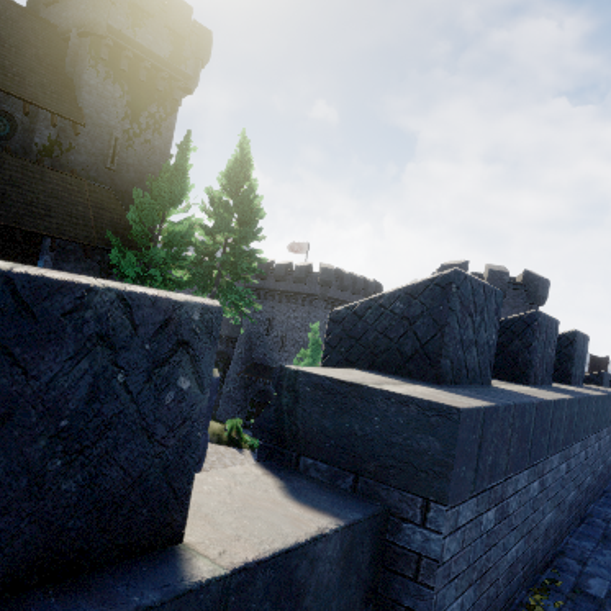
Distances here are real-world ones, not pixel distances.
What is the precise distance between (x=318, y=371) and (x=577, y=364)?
7.55 metres

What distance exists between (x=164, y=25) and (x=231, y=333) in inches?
1481

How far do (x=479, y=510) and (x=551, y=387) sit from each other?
4416mm

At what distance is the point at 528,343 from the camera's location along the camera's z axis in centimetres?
683

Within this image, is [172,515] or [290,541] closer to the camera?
[172,515]

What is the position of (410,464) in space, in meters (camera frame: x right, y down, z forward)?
(0.60, 0.90, 3.02)

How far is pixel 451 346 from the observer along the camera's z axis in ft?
14.4

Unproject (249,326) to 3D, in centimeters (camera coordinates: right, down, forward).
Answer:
(-596, 224, 5594)

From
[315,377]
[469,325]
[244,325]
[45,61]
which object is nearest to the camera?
[315,377]

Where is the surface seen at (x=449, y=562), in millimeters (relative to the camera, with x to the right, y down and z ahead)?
(814, 1452, 3010)

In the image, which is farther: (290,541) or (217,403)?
(217,403)

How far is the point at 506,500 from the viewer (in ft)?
12.8

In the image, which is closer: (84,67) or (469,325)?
(469,325)

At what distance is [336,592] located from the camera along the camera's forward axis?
265 cm

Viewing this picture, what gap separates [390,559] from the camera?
3.02 meters

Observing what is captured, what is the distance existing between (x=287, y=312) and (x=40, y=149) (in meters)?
31.7

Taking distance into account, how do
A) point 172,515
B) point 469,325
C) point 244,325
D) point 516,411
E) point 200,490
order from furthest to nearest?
point 244,325, point 469,325, point 516,411, point 200,490, point 172,515

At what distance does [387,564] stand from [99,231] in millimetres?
24199

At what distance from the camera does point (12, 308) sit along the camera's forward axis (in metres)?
1.50

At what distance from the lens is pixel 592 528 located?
22.6 feet

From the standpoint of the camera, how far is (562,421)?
5.38 m

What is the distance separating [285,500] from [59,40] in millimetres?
31519

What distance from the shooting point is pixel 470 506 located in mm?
3220
